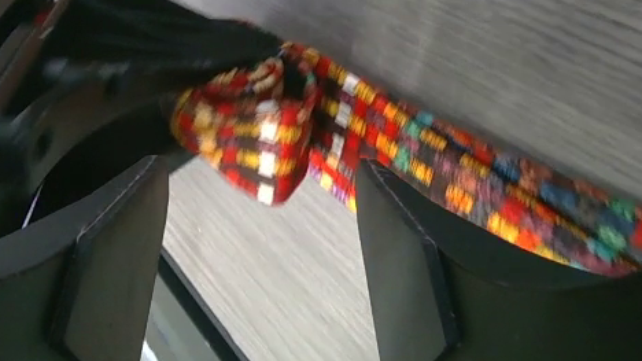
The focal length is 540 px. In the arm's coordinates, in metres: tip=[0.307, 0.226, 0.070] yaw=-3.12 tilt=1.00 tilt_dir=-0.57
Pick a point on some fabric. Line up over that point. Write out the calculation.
Fabric: pixel (290, 117)
Where the gripper would land: (384, 120)
Error right in the image: about -0.018 m
Error up in the image: about 0.002 m
Image right, in the arm's axes = (cos(yaw), sin(yaw)) = (cos(-3.12), sin(-3.12)) = (-1.000, -0.022)
Image up, in the arm's axes = (-sin(yaw), cos(yaw)) = (0.022, -1.000)
Move = error right * image right + error up * image up = -0.018 * (-1.000, -0.022) + 0.002 * (0.022, -1.000) = (0.018, -0.002) m
Goal = tip + move = (0.307, 0.226) + (0.018, -0.002) = (0.325, 0.224) m
Length of the move = sqrt(0.018^2 + (-0.002)^2) = 0.018 m
Lined up before moving (within 0.02 m)? 0.018 < 0.02, so yes
